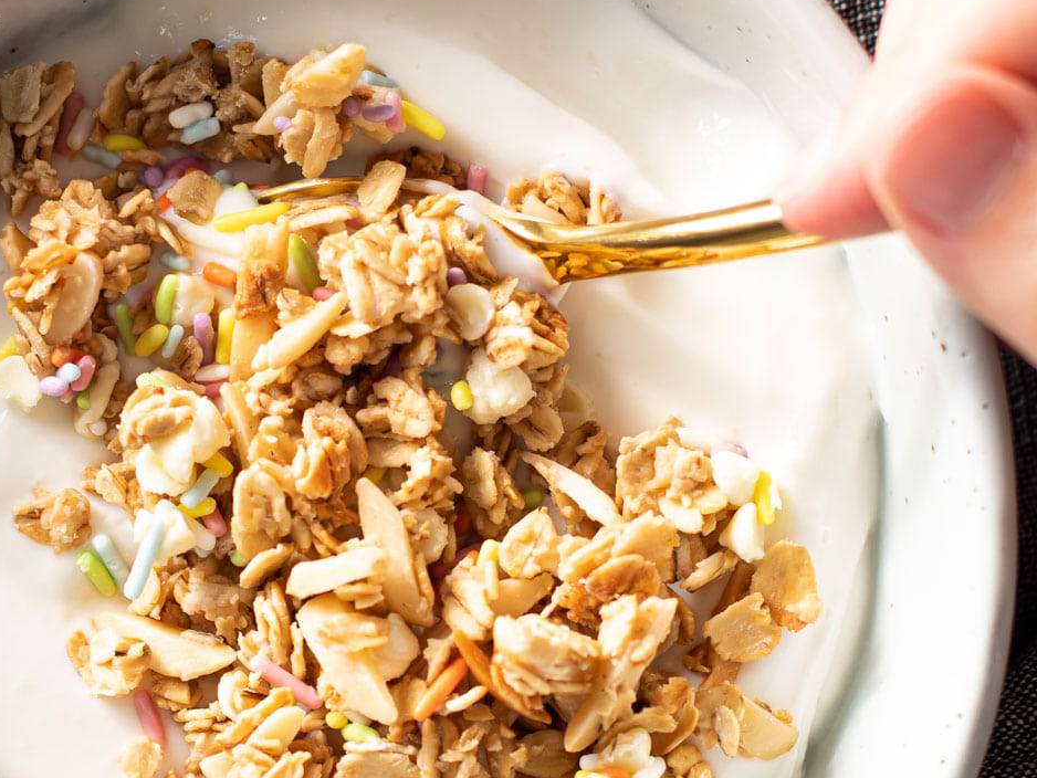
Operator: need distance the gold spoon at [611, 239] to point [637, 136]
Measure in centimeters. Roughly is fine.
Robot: 2
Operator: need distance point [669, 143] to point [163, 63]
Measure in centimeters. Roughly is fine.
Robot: 6
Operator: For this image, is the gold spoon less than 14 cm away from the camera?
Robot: No.
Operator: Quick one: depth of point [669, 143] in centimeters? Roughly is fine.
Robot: 26
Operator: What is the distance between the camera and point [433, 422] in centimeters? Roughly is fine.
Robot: 24
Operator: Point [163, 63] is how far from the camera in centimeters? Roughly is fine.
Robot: 26
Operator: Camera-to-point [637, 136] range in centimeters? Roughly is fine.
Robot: 26
